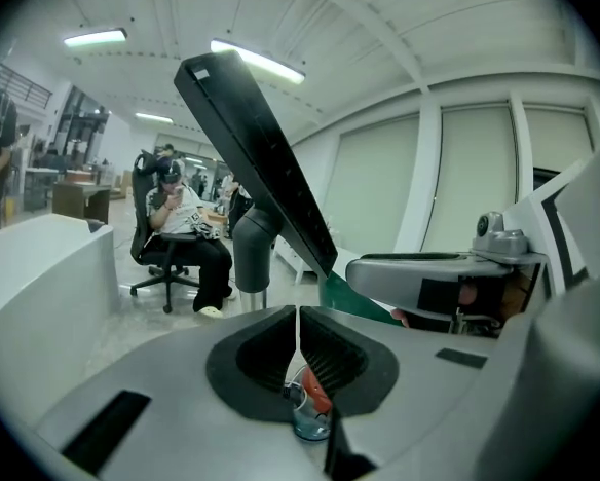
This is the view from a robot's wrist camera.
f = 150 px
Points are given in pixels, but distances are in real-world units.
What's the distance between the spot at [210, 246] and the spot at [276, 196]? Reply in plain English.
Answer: About 1108 mm.
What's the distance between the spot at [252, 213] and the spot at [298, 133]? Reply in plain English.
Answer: About 4307 mm.
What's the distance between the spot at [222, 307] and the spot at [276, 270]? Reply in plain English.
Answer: About 1146 mm.
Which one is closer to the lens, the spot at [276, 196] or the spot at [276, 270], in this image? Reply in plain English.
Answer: Closer: the spot at [276, 196]
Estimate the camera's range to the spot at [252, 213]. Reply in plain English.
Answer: 139 mm.
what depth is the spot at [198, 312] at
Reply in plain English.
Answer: Roughly 1057 mm.
